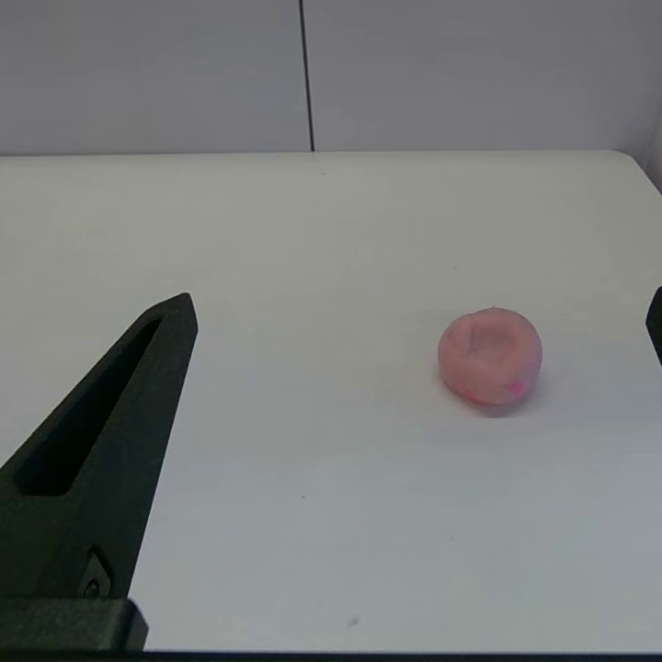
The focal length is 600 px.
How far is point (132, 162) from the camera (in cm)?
65.6
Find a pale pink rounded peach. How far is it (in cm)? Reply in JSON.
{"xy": [489, 343], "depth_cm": 33.9}
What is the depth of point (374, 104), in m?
0.617
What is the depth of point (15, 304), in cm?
44.4
